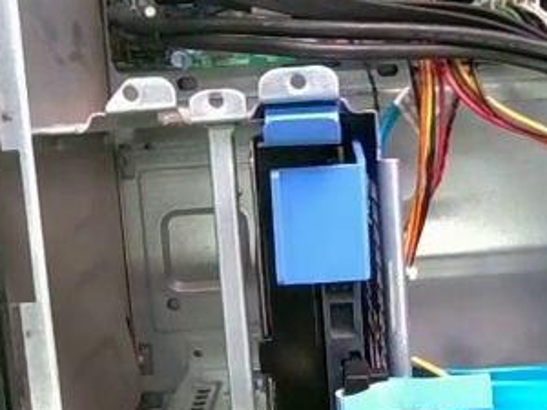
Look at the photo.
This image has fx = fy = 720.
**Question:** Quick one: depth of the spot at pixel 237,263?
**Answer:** 16.3 centimeters

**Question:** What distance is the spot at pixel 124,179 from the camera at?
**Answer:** 31.5 centimeters

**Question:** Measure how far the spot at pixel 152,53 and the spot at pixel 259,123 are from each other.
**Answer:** 14.2 centimeters

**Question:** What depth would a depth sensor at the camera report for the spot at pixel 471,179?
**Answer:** 31.0 centimeters

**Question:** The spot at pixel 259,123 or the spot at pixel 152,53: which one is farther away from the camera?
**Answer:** the spot at pixel 152,53

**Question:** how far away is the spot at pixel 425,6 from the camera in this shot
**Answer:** 22.8 centimeters

